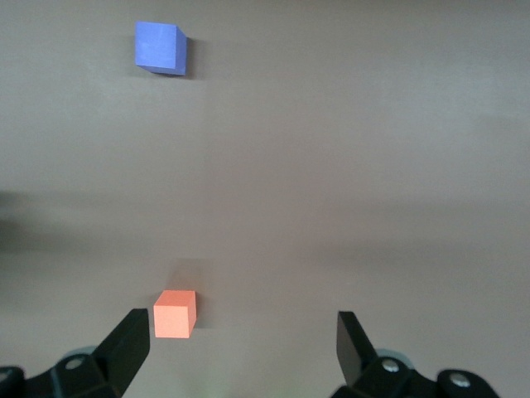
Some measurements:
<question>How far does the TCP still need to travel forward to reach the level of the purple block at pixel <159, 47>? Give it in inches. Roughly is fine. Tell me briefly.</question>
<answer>It's 13 inches.</answer>
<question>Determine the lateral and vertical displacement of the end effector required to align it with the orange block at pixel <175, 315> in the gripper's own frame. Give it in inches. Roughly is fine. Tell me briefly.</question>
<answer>It's 6 inches left and 7 inches down.</answer>
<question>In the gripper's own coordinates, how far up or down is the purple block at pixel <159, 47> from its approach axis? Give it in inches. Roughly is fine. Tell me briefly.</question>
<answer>Move the gripper 10 inches up.</answer>
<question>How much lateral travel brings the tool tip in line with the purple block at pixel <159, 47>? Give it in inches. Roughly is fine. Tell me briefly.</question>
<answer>Roughly 6 inches left for the purple block at pixel <159, 47>.</answer>
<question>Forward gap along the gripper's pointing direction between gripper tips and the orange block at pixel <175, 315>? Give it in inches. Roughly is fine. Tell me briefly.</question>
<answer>15 inches or so.</answer>
